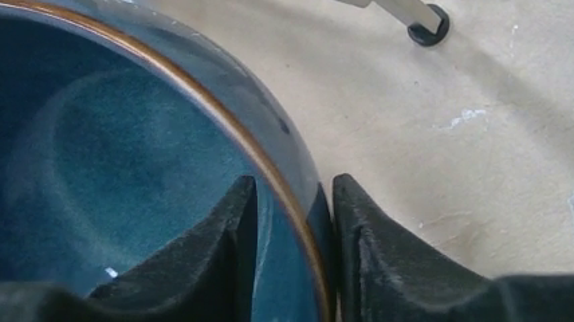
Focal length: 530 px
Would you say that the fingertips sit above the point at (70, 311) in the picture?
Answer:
yes
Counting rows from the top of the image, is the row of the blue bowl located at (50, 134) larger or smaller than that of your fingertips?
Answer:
smaller
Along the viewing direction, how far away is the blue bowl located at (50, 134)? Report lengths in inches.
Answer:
6.8
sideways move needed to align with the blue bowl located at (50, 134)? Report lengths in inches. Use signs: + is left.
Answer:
3.2
